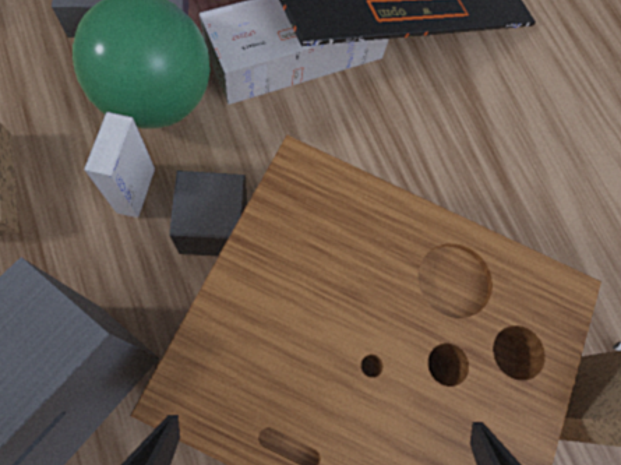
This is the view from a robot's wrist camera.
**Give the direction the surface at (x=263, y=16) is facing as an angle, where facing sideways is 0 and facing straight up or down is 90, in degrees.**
roughly 90°

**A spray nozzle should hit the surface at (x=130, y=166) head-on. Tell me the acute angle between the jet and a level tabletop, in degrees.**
roughly 0°

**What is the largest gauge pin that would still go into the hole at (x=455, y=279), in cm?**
roughly 3.1 centimeters

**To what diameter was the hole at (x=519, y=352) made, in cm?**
roughly 2.1 centimeters

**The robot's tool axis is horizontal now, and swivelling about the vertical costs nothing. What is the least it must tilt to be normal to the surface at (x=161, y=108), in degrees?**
roughly 10°

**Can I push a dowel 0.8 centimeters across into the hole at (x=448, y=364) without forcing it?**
yes

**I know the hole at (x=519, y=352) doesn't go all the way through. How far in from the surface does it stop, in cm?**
roughly 2.2 centimeters

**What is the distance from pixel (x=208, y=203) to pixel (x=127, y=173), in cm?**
roughly 4.0 centimeters

